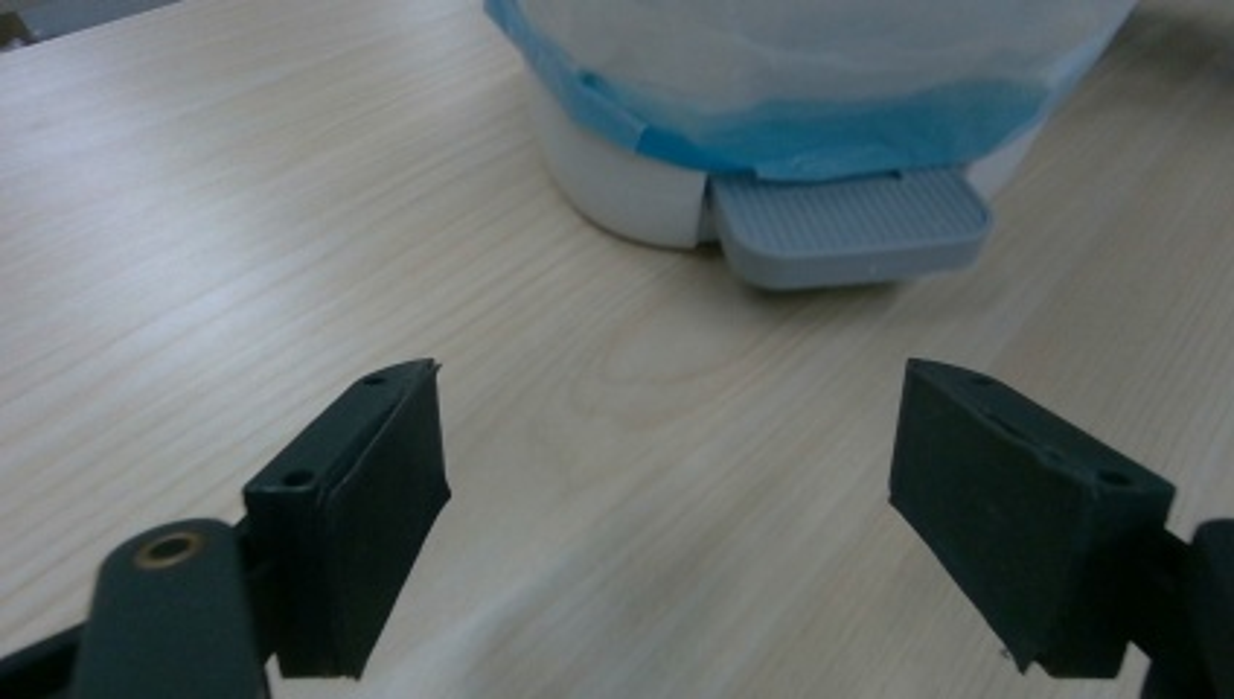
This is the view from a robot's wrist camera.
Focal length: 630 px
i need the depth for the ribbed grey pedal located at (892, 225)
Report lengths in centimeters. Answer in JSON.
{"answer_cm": 17.0}
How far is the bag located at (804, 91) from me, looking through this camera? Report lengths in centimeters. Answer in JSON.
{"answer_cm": 16.1}
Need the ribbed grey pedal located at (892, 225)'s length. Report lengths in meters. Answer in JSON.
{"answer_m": 0.072}
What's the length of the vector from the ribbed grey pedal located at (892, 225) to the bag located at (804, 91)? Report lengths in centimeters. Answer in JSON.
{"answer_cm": 4.3}
